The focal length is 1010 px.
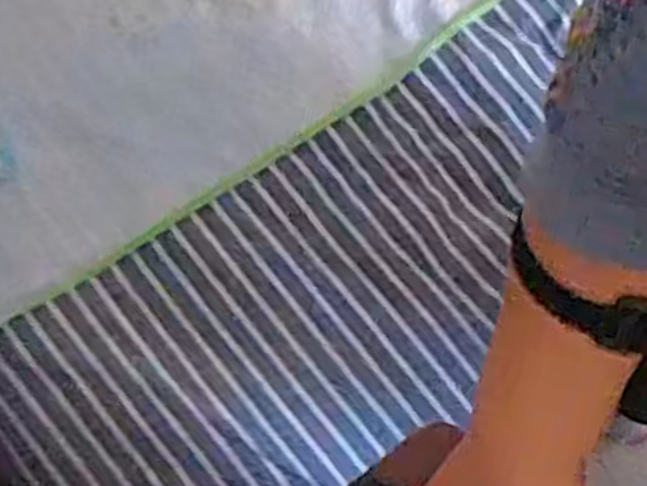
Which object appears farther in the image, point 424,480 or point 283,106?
point 283,106

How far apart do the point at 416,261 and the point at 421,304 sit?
0.121ft

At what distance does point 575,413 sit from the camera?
0.54 meters

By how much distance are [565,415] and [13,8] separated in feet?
2.05

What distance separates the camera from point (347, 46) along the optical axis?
902 mm

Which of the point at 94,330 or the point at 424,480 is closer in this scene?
the point at 424,480

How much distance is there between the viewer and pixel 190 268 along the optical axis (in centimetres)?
85.6

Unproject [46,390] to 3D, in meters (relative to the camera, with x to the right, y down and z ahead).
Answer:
(-0.228, 0.122, 0.841)

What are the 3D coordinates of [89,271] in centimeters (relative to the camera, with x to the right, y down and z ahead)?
(-19.5, 2.4, 85.2)

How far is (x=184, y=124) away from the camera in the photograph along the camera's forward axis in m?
0.88

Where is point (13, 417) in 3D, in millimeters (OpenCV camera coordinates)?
(-254, 143, 836)

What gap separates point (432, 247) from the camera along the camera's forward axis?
33.80 inches

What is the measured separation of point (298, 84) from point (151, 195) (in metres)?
0.16

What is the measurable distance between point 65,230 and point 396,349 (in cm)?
29.4

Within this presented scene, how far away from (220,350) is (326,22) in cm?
30.4

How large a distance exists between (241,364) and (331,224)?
0.463 ft

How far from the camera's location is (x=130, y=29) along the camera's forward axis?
907 mm

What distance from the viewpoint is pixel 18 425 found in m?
0.83

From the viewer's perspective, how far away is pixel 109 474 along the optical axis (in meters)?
0.83

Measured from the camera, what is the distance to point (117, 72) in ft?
2.93
